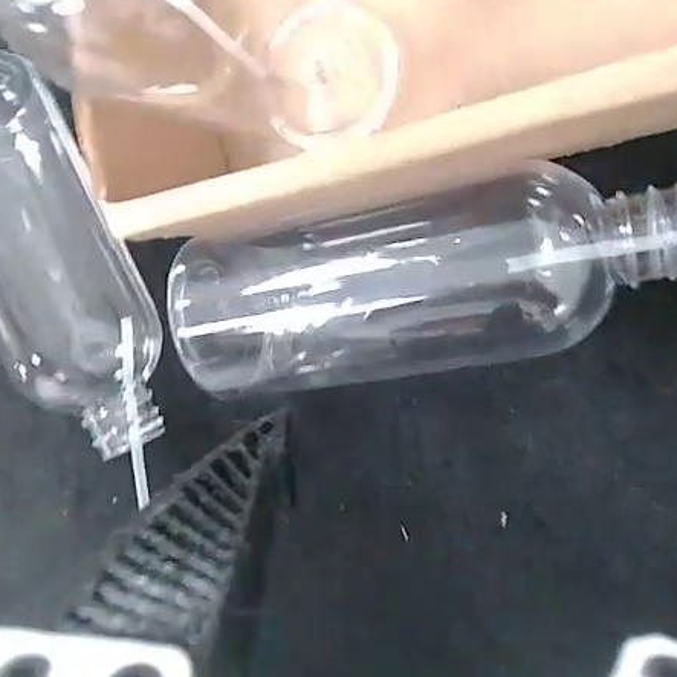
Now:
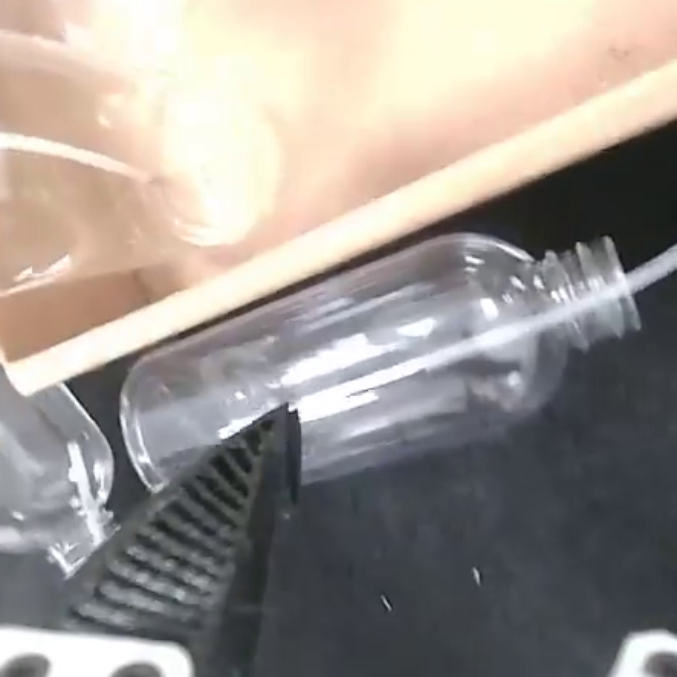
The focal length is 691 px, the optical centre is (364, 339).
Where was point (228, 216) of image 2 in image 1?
[329, 119]
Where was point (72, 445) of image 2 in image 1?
[125, 320]
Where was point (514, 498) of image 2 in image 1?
[556, 443]
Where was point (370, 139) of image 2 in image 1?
[488, 63]
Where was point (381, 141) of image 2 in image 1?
[499, 66]
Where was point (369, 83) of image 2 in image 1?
[499, 7]
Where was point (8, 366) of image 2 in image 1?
[103, 203]
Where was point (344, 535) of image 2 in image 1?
[376, 455]
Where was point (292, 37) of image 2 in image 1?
out of view
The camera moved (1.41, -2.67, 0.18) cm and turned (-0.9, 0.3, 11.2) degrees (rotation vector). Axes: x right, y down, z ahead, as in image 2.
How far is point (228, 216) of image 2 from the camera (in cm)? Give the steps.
In image 1: (329, 119)
Lens distortion: small
Without the rotation = (329, 119) rotated by (0.9, -0.3, -11.2) degrees = (282, 118)
Parallax in y = 118 - 216 = -98 px
Pixels from centre = 118 - 339 = -221 px
Depth = (focal length * move down - pixels from centre * move ahead) / parallax = (691 * (-2.67) - (-221) * 0.18) / (-98) = (-1844.97 - (-39.78)) / (-98) = -1805.19 / (-98) = 18.4 cm
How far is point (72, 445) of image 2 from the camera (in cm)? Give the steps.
In image 1: (125, 320)
Lens distortion: small
Without the rotation = (125, 320) rotated by (0.9, -0.3, -11.2) degrees = (121, 356)
Parallax in y = 356 - 445 = -89 px
Pixels from centre = 356 - 339 = 17 px
Depth = (focal length * move down - pixels from centre * move ahead) / parallax = (691 * (-2.67) - 17 * 0.18) / (-89) = (-1844.97 - 3.06) / (-89) = -1848.03 / (-89) = 20.8 cm
